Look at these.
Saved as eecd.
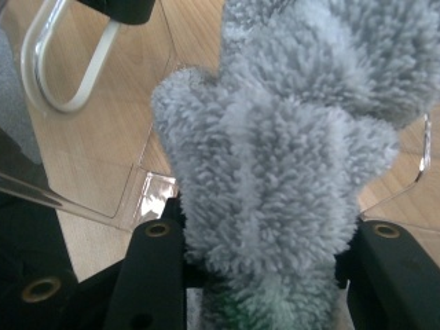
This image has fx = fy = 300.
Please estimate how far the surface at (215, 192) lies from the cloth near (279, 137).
0.8 inches

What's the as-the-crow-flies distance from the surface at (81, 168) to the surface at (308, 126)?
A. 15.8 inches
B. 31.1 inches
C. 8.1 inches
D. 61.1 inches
C. 8.1 inches

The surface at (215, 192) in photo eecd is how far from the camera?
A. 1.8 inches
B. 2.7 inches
B. 2.7 inches

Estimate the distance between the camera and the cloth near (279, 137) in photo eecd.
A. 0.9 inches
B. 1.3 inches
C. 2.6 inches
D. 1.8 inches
C. 2.6 inches

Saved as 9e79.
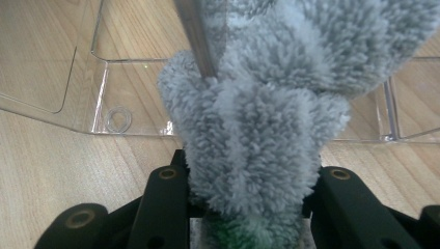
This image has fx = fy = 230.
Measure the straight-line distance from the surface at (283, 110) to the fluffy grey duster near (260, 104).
0.3 inches

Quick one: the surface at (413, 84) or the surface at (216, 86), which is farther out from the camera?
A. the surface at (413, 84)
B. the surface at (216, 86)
A. the surface at (413, 84)

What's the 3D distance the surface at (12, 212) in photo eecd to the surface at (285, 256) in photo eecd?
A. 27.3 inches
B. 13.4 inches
B. 13.4 inches

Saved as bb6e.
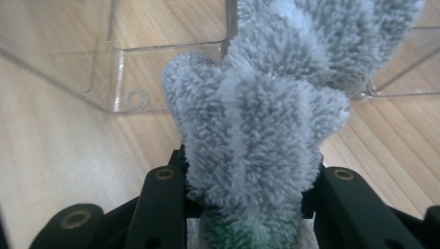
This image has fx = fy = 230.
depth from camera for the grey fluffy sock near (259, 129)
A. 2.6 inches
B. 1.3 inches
A. 2.6 inches

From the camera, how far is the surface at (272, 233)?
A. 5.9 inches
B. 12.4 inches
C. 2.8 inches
C. 2.8 inches

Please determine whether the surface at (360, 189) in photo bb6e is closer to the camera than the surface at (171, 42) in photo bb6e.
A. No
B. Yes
B. Yes

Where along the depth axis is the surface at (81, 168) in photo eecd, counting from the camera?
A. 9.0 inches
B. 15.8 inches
A. 9.0 inches

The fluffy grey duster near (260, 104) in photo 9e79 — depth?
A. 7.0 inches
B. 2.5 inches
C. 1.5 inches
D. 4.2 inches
B. 2.5 inches

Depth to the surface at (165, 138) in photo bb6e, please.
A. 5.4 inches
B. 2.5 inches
A. 5.4 inches

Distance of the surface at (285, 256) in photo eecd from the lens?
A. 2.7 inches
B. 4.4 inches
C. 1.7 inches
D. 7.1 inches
A. 2.7 inches

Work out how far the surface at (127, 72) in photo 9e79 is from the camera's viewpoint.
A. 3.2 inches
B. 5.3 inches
B. 5.3 inches

